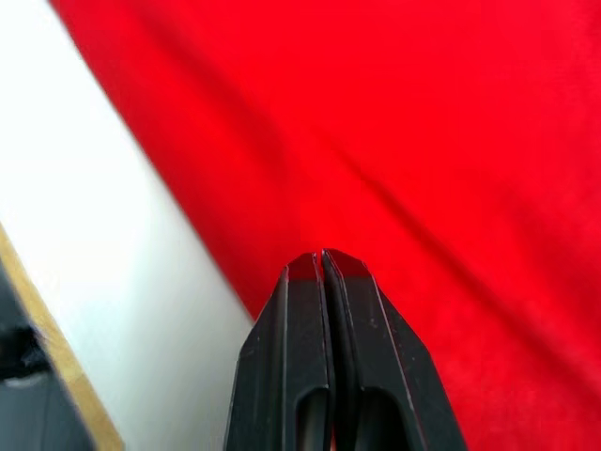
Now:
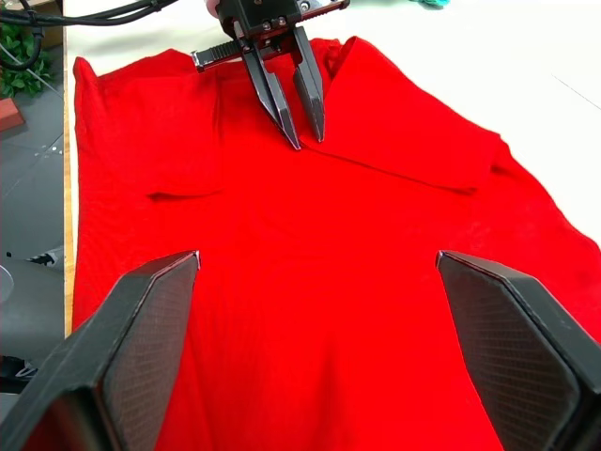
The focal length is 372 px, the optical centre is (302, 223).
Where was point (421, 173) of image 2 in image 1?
out of view
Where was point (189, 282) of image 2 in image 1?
on the gripper
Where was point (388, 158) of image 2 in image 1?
out of view
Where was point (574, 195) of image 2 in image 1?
out of view
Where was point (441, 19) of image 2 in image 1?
out of view
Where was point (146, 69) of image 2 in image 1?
out of view
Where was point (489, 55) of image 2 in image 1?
out of view
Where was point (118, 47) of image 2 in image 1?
out of view
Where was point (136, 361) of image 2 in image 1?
on the gripper
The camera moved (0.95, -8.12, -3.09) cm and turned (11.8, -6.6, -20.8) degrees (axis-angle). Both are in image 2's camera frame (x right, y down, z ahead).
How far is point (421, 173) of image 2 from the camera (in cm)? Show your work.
In image 1: out of view, so can't triangulate
Depth by eye ≈ 24.9 cm
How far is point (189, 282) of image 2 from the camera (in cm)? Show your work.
In image 1: it moves with the camera, so can't triangulate
Depth by eye ≈ 9.8 cm
